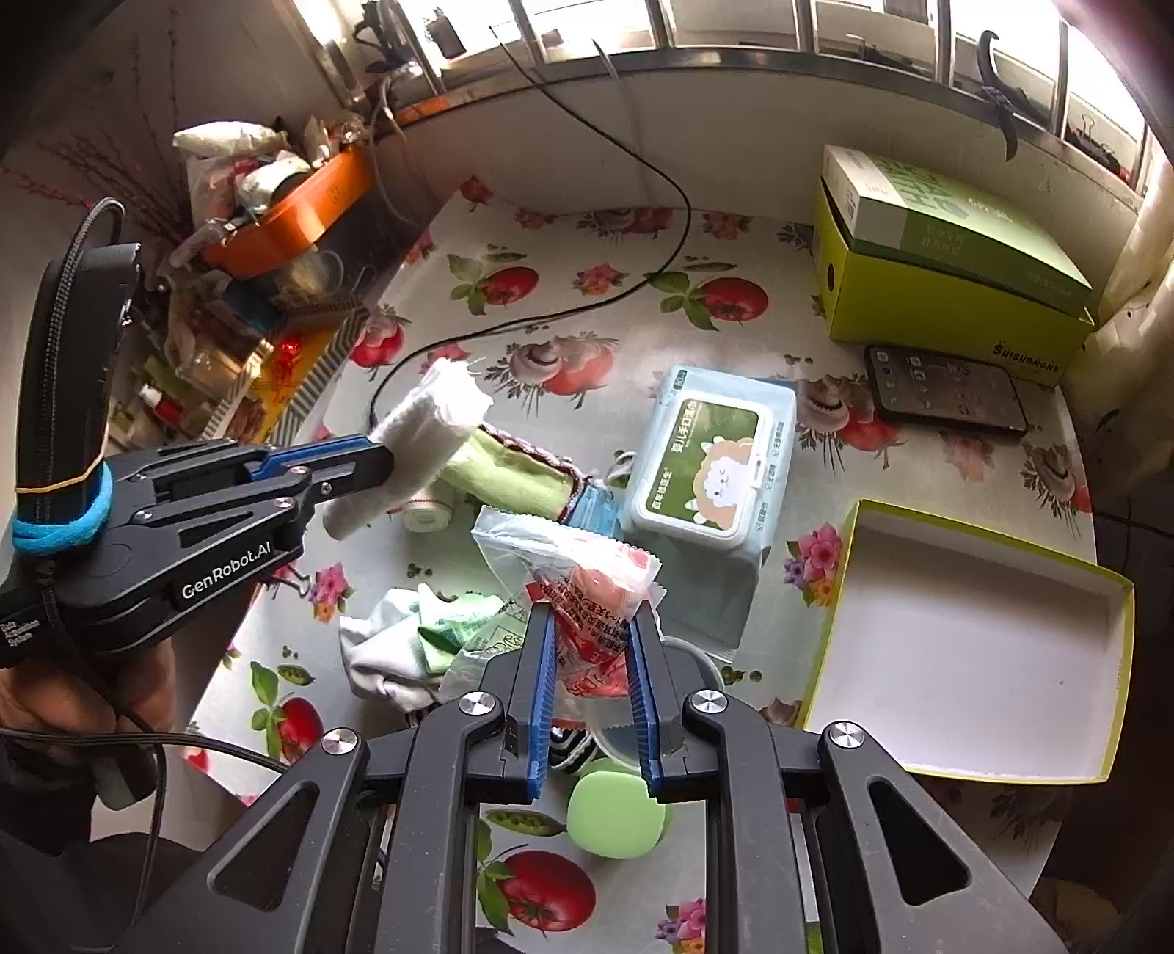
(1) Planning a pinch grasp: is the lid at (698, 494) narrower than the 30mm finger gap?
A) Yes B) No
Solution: B
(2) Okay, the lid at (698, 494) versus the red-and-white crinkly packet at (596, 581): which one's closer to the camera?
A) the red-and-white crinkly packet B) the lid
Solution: A
